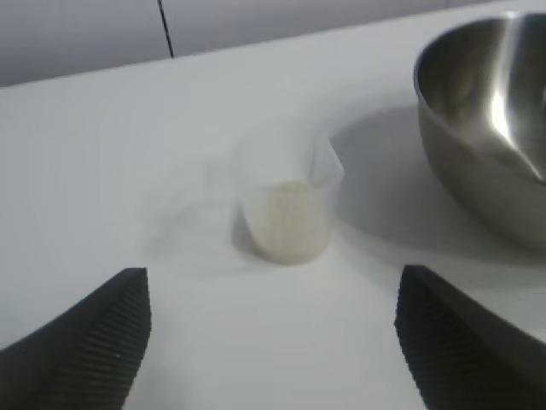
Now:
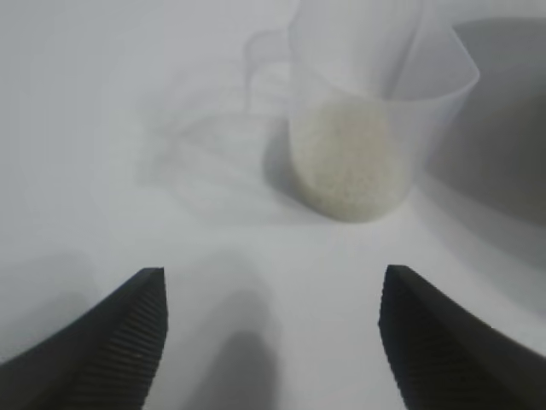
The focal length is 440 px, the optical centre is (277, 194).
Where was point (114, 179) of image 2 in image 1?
[127, 259]
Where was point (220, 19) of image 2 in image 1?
[192, 129]
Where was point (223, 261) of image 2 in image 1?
[207, 306]
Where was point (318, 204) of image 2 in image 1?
[270, 257]
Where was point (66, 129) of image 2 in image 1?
[89, 228]
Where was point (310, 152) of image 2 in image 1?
[256, 222]
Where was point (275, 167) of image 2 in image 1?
[240, 234]
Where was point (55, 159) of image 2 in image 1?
[84, 251]
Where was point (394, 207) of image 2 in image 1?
[324, 251]
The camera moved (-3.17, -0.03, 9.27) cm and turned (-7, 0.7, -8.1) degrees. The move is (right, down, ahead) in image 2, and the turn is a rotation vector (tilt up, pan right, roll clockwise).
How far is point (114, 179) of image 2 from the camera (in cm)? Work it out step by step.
Match in image 1: (127, 259)
Lens distortion: small
Corrected for the turn = (127, 259) rotated by (7, -0.7, 8.1) degrees = (118, 183)
Parallax in x = 118 - 114 = 4 px, too small to triangulate
Estimated depth ≈ 22.1 cm
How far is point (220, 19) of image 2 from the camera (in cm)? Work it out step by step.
Match in image 1: (192, 129)
Lens distortion: small
Corrected for the turn = (192, 129) rotated by (7, -0.7, 8.1) degrees = (198, 61)
Parallax in y = 61 - 19 = 42 px
Pixels from centre = 61 - 194 = -133 px
Depth = (focal length × move down - pixels from centre × move ahead) / parallax = (440 × (-0.03) - (-133) × 9.27) / 42 = (-13.2 - (-1232.91)) / 42 = 1219.71 / 42 = 29.0 cm
